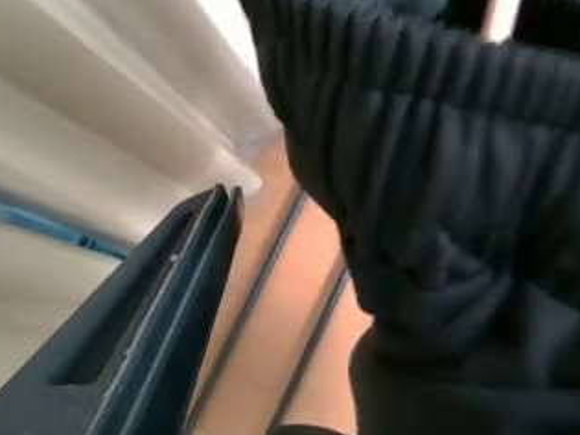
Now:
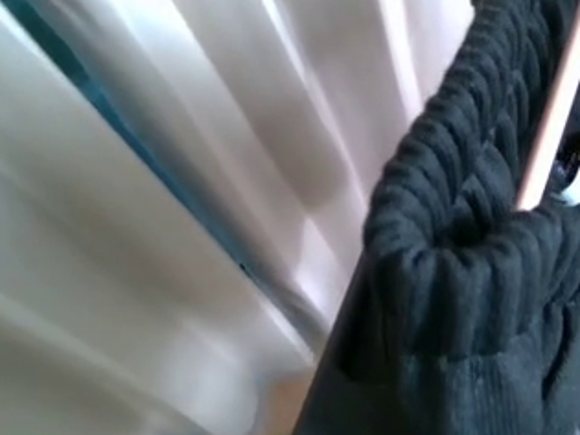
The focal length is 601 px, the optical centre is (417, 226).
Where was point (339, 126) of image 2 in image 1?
[132, 55]
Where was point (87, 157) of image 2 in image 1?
out of view
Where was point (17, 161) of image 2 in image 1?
out of view
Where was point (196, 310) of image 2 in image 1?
[44, 308]
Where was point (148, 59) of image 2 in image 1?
out of view
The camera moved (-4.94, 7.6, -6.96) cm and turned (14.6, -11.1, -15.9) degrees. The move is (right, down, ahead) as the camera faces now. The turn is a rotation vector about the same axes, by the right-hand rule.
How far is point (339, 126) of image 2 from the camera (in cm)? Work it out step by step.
Same point in image 1: (132, 55)
Lens distortion: small
Without the rotation = (132, 55) rotated by (-14.6, 11.1, 15.9) degrees = (304, 168)
Parallax in y = 168 - 126 = 42 px
Pixels from centre = 168 - 226 = -58 px
Depth = (focal length * move down - pixels from centre * move ahead) / parallax = (601 * 7.6 - (-58) * (-6.96)) / 42 = (4567.6 - 403.68) / 42 = 4163.92 / 42 = 99.1 cm
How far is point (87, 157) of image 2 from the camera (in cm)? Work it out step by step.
Same point in image 1: out of view, so can't triangulate
Depth: about 68.2 cm
